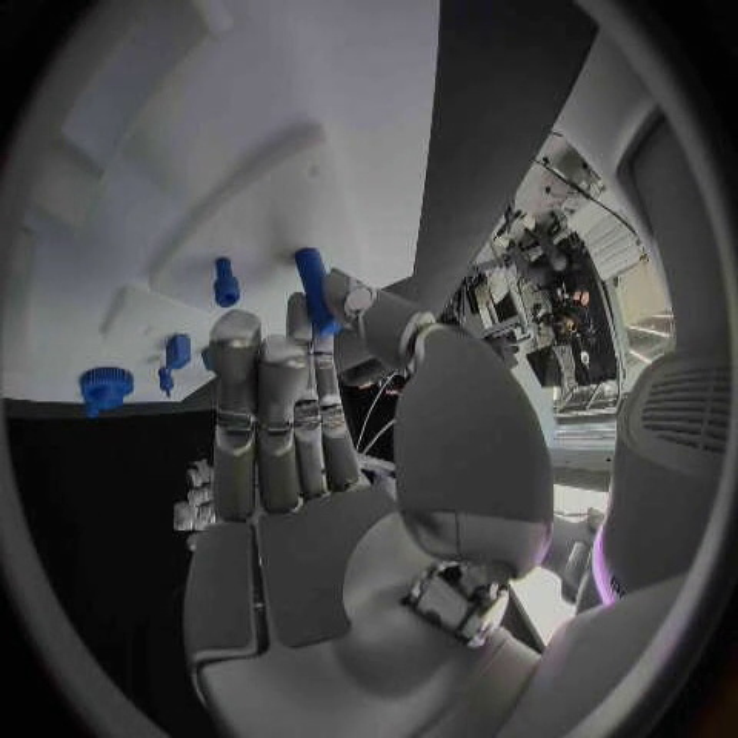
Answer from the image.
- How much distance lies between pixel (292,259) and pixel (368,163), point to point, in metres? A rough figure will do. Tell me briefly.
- About 0.06 m apart.
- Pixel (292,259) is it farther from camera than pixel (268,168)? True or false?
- true
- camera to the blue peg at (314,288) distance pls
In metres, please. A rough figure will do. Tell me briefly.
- Looks like 0.11 m.
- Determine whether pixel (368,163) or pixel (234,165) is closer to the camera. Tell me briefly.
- Pixel (234,165) is closer to the camera.
